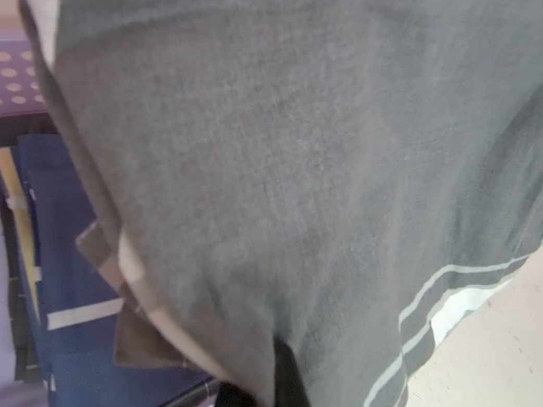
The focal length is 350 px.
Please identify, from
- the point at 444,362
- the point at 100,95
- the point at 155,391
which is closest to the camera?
the point at 100,95

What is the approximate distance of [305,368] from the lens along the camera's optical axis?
106 mm

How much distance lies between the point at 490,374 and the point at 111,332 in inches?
14.96

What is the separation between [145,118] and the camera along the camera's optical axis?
66 millimetres

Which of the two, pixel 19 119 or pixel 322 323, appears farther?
pixel 19 119

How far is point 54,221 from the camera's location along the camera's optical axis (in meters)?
0.214

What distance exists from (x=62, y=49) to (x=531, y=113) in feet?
0.726

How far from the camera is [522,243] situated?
217mm

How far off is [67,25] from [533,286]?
551 millimetres

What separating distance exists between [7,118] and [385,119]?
27.3cm

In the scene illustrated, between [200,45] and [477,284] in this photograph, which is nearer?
[200,45]

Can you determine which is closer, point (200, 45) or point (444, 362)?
point (200, 45)

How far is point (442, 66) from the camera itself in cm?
12.5

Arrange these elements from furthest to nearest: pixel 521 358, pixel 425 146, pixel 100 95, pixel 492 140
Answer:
pixel 521 358
pixel 492 140
pixel 425 146
pixel 100 95

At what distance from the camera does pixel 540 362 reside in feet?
1.386

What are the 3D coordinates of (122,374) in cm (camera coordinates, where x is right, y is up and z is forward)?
(-8.7, -9.2, 21.1)

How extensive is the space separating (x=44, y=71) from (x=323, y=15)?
0.061 metres

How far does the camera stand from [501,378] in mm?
393

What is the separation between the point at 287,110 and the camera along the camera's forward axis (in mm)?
83

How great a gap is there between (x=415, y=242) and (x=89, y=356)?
186mm

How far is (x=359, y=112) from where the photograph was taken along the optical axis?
0.328 feet

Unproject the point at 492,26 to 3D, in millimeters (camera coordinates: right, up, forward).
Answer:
(88, 66, 135)

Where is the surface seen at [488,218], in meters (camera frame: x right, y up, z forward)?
(0.121, -0.007, 0.200)
